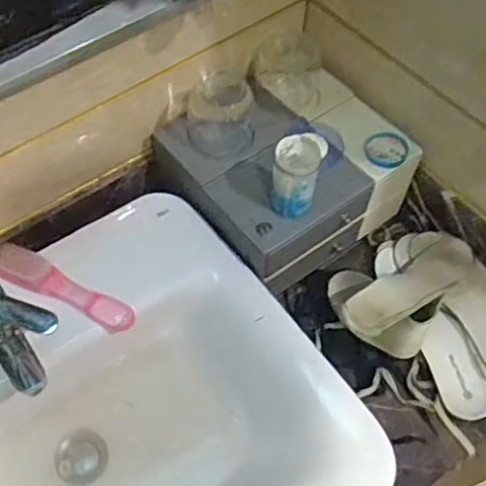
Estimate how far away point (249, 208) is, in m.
0.736
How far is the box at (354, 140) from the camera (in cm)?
81.3
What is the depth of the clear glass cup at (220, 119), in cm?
73.8
